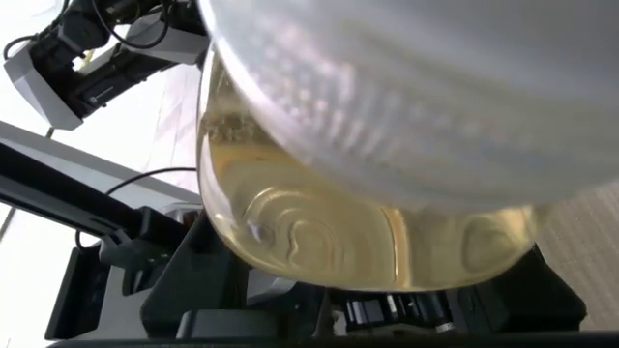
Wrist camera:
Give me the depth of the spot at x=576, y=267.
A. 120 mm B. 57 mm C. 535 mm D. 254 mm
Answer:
D
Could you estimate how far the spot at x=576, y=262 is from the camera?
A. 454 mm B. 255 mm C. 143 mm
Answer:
B
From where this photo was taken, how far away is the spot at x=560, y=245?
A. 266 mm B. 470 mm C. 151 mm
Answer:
A
